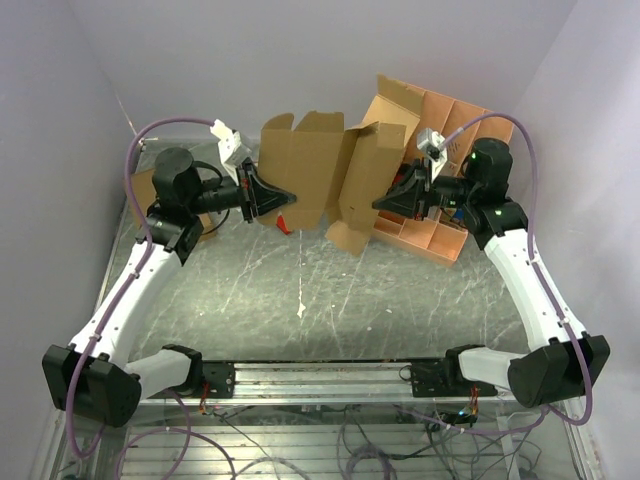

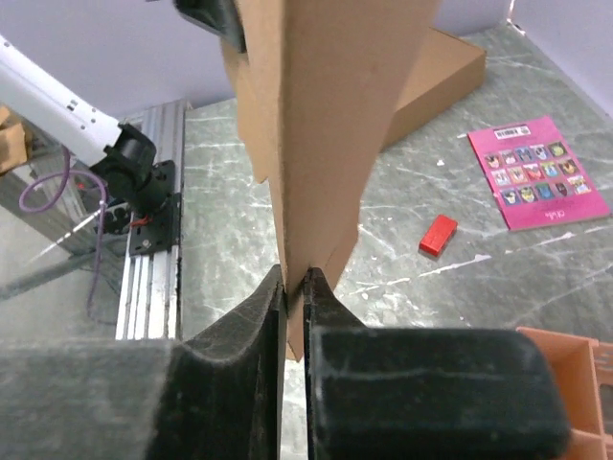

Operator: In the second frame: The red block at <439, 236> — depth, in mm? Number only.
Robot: 517
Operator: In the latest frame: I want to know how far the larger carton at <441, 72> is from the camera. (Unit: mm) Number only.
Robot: 635
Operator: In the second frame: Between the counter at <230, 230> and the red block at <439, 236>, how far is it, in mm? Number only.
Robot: 317
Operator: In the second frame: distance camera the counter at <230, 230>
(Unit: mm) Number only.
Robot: 602
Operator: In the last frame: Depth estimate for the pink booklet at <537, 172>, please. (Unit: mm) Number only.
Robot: 555
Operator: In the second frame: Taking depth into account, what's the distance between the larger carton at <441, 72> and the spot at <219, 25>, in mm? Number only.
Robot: 511
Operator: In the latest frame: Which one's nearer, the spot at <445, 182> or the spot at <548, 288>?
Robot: spot at <548, 288>
